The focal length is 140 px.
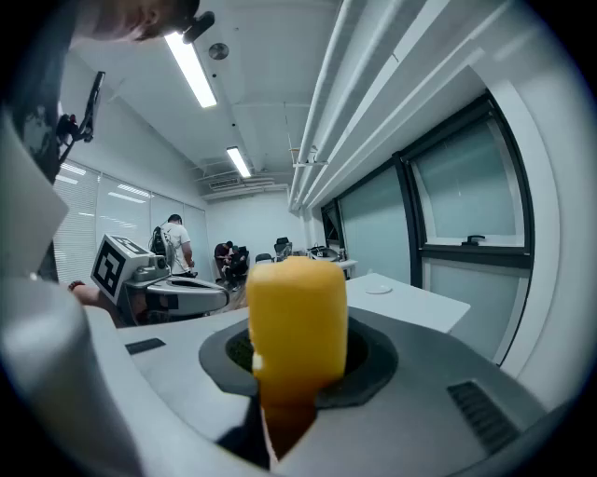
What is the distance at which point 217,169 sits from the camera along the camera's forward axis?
343.7cm

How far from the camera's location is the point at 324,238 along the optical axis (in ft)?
11.842

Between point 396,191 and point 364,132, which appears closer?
point 364,132

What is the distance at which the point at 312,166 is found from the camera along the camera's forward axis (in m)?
1.677

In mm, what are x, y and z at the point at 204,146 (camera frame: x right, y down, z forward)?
(-2091, -1980, 2454)

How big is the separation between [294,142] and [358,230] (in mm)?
2314

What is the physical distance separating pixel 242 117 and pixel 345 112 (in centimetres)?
198.5

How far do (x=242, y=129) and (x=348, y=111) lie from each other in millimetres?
2232

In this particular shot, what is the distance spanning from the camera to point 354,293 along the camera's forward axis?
0.838 meters

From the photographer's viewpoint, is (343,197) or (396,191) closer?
(396,191)

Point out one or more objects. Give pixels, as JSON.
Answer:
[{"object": "backpack", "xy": [159, 241]}]

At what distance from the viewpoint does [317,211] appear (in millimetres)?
3615

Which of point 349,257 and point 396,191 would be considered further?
point 349,257

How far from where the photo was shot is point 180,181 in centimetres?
274.9

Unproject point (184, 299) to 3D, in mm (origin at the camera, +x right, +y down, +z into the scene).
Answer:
(-131, 72, 126)

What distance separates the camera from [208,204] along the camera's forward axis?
4.167 m

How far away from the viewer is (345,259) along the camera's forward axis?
1.708m

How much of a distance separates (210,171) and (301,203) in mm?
2812
